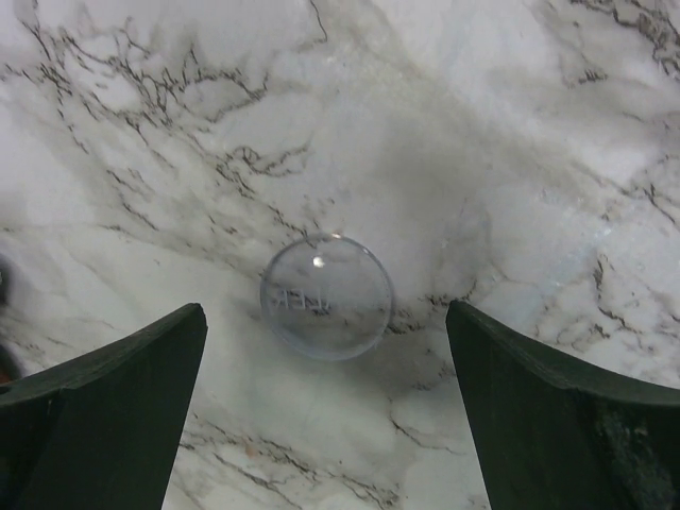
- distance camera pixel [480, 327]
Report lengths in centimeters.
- Somewhere near 11.6 cm.
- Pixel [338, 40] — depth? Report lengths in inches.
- Pixel [338, 40] sits about 5.3 in away.
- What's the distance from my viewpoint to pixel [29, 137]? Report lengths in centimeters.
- About 16.3 cm from the camera.
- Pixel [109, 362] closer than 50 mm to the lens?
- no
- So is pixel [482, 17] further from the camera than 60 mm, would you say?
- yes
